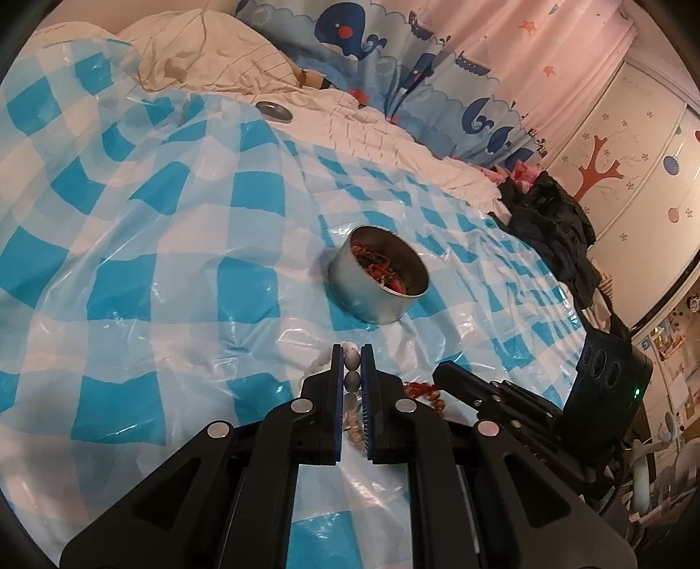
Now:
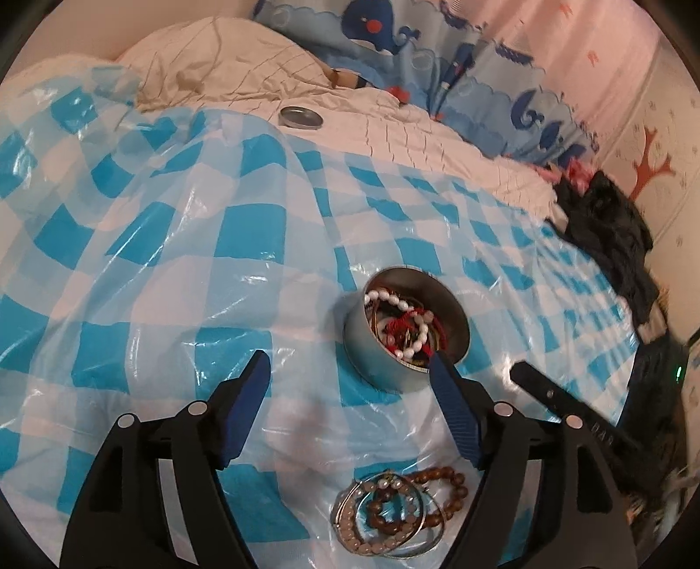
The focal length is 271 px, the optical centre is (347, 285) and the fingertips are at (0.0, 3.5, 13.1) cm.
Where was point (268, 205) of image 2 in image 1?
[270, 173]
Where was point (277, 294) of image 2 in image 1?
[281, 239]
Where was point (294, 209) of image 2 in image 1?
[288, 180]
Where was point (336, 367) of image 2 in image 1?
[326, 300]
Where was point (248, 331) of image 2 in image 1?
[258, 267]
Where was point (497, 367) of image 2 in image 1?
[451, 311]
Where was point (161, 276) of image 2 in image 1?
[186, 217]
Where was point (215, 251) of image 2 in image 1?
[231, 202]
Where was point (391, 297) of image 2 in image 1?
[364, 251]
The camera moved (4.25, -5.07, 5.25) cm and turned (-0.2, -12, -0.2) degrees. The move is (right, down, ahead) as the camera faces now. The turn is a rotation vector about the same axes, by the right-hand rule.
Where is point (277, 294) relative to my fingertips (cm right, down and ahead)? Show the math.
Same point in image 1: (281, 239)
Lens distortion: small
Without the rotation = (281, 239) rotated by (0.2, 12, 0.2) degrees = (339, 239)
Parallax in x = 339 − 277 = 62 px
Pixels from centre = 339 − 347 = -8 px
Depth = (focal length × move right − pixels from centre × move ahead) ÷ parallax = (271 × 4.25 − (-8) × 5.25) ÷ 62 = (1151.75 − (-42)) ÷ 62 = 1193.75 ÷ 62 = 19.3 cm
Right of the camera = (x − centre x) × depth ÷ focal length = (277 − 347) × 19.3 ÷ 271 = -5.0 cm
Down from the camera = (y − centre y) × depth ÷ focal length = (294 − 285) × 19.3 ÷ 271 = 0.6 cm
From the fingertips = (right, down, depth) − fingertips = (-5.0, 0.6, 19.3) − (0.0, 3.5, 13.1) = (-5.0, -2.9, 6.2) cm
Between the fingers? no
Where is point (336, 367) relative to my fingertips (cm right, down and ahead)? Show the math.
Same point in image 1: (326, 300)
Lens distortion: small
Without the rotation = (326, 300) rotated by (0.2, 12, 0.2) degrees = (383, 299)
Parallax in y = 299 − 367 = -68 px
Pixels from centre = 299 − 285 = 14 px
Depth = (focal length × move down − pixels from centre × move ahead) ÷ parallax = (271 × (-5.07) − 14 × 5.25) ÷ (-68) = (-1373.97 − 73.5) ÷ (-68) = -1447.47 ÷ (-68) = 21.3 cm
Right of the camera ≈ -0.9 cm
Down from the camera ≈ 6.6 cm
From the fingertips = (right, down, depth) − fingertips = (-0.9, 6.6, 21.3) − (0.0, 3.5, 13.1) = (-0.9, 3.1, 8.2) cm
Between the fingers? no
